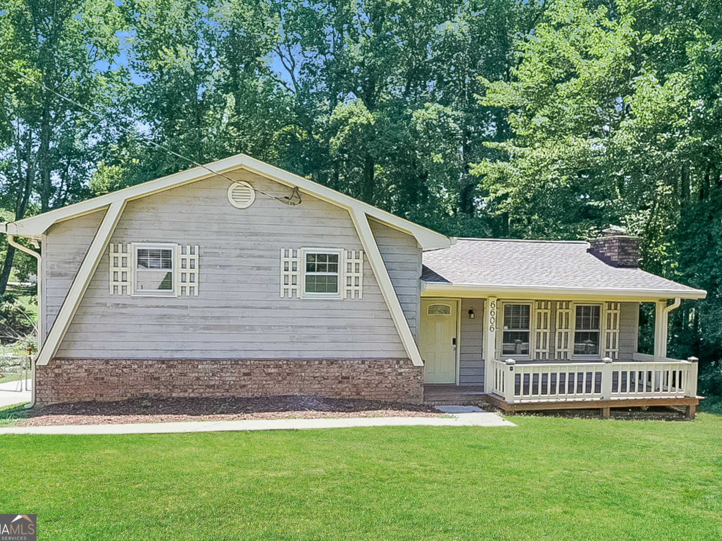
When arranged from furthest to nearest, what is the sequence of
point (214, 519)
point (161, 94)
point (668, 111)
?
point (161, 94) → point (668, 111) → point (214, 519)

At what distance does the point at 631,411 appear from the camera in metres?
12.5

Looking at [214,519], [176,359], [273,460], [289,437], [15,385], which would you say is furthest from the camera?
[15,385]

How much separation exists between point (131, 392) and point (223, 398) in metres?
1.72

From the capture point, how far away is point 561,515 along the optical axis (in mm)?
5679

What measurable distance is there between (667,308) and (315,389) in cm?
830

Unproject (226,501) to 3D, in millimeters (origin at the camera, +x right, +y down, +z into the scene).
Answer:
(-1349, 2318, 5797)

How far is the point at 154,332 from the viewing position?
11134mm

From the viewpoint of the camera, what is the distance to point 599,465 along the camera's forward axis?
295 inches

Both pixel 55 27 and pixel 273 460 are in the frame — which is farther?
pixel 55 27

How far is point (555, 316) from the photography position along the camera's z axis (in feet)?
45.3

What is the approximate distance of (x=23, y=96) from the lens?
2844 centimetres

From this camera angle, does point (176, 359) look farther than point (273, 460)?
Yes

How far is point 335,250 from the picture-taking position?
11.7 meters

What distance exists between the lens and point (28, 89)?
2824 cm

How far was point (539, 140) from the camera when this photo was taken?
24.2m

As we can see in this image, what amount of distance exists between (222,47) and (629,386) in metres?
26.6

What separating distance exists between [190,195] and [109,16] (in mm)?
25565

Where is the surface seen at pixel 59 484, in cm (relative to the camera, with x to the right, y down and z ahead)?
(-322, 228, 616)

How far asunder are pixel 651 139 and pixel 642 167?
37.6 inches

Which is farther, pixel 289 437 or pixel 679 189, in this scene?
pixel 679 189

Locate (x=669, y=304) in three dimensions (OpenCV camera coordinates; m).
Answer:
(7.40, 0.81, 13.86)

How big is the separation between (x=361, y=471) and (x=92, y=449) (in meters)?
3.66
